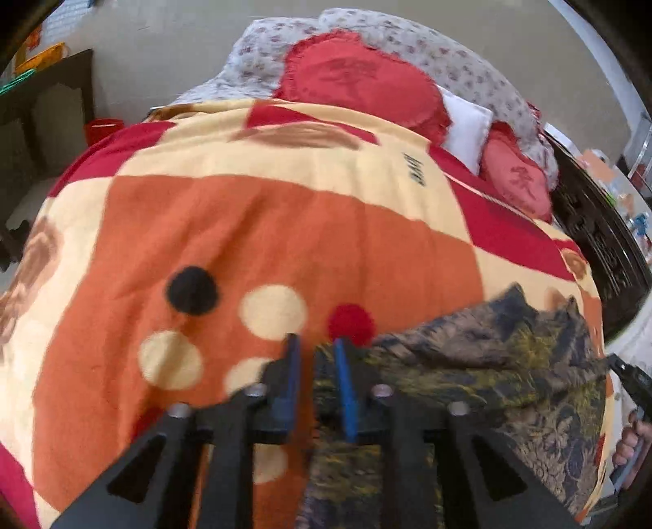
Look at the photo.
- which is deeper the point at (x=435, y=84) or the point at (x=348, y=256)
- The point at (x=435, y=84).
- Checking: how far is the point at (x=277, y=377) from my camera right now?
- 9.0 cm.
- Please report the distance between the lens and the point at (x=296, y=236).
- 14.8 cm.
